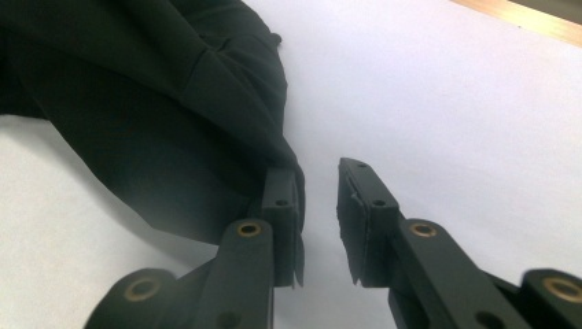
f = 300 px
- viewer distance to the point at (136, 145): 13.0 centimeters.
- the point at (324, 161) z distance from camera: 16.3 centimeters.
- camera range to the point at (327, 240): 13.8 centimeters.
